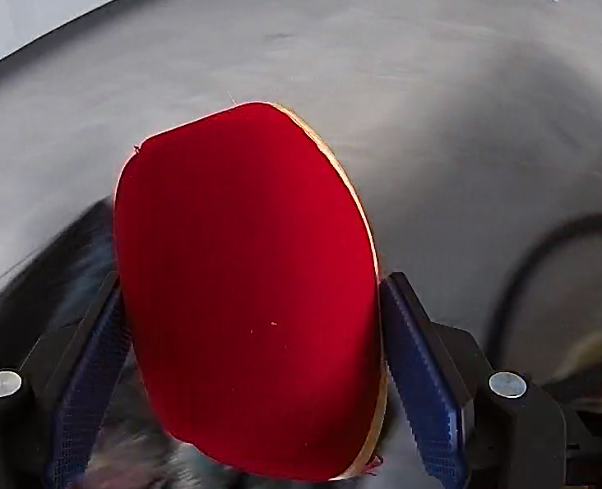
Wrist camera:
- How long would a straight line from the surface at <530, 204> to the surface at <233, 251> be in centimetres?
- Around 83.6 centimeters.
- Is the distance from the camera to the surface at <233, 251> greater than the distance to the surface at <97, 62>?
- No
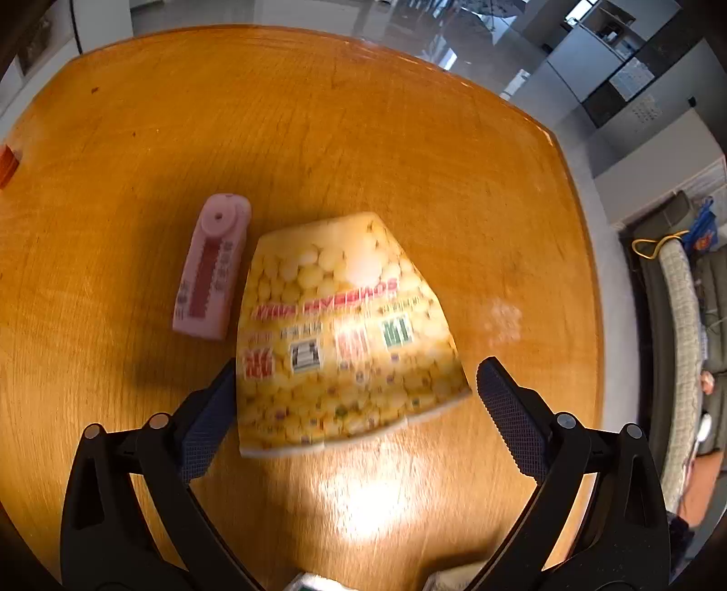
- How long would a straight line from the surface at <183, 315> to the surface at <552, 111> be in centimetres?
- Around 284.7 centimeters.
- Is the distance from the camera to the surface at <393, 369> greater than the distance to the surface at <575, 342>?
- No
